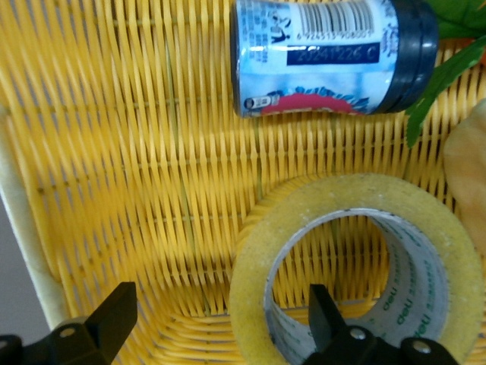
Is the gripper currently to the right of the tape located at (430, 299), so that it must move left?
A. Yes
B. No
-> B
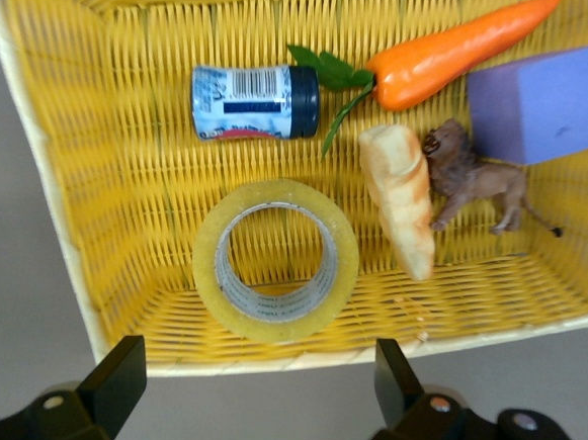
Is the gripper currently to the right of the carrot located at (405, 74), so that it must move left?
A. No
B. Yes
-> A
